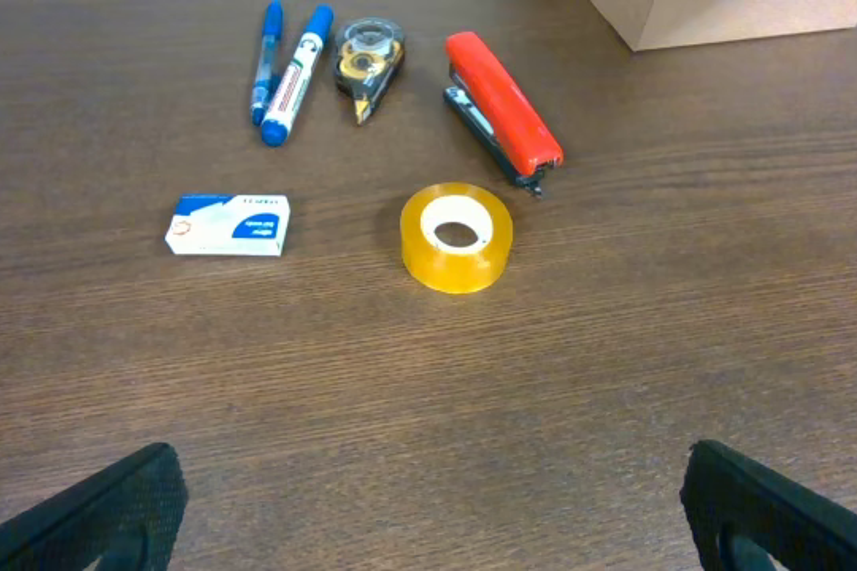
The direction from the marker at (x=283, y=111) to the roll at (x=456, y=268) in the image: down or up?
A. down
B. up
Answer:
A. down
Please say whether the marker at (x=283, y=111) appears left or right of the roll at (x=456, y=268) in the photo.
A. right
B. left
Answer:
B. left
